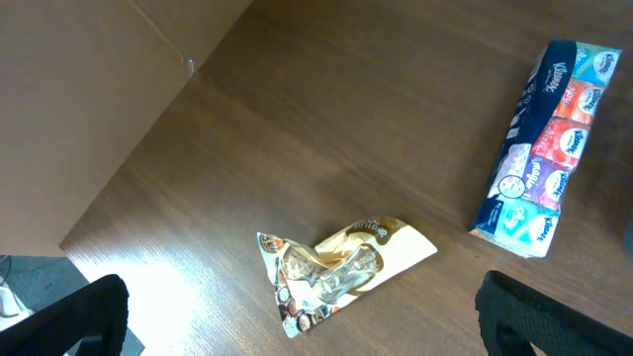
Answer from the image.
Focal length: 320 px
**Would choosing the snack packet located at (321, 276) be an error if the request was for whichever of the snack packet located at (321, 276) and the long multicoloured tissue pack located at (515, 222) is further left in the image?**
no

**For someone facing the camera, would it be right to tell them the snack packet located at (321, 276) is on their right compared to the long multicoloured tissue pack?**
yes

